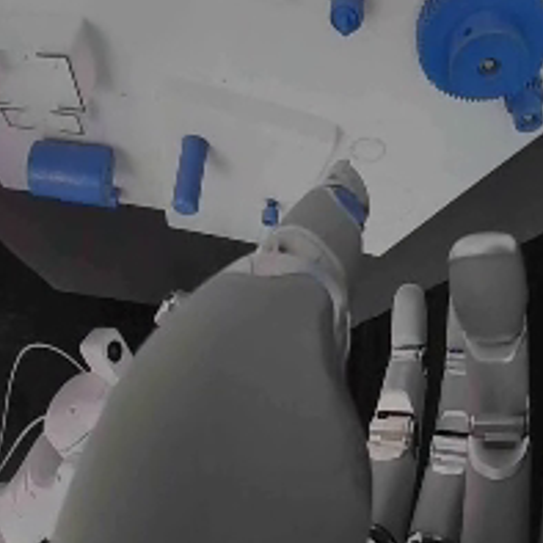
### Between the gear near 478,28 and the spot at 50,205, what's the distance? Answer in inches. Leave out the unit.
15.1

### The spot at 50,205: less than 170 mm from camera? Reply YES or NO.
NO

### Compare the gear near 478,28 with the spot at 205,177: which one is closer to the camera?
gear near 478,28

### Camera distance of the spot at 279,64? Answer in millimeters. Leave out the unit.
182

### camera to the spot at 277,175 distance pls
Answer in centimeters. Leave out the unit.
24.6

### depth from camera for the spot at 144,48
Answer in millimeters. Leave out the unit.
179

